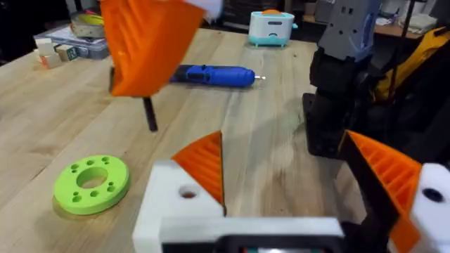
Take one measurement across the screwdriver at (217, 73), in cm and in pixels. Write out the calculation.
True size ≈ 4.1 cm
Edge pixels: (217, 85), (218, 66)
Apparent size = √((218 - 217)² + (85 - 66)²) = 19 px
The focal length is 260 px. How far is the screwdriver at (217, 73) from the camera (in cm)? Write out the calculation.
Depth = focal length · true size / apparent size = 260 · 4.1 / 19 = 56.1 cm
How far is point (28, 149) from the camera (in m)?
0.389
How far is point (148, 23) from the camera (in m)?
0.099
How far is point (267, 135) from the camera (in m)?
0.455
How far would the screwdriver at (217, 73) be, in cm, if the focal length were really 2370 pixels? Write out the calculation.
Depth = focal length · true size / apparent size = 2370 · 4.1 / 19 = 511.4 cm
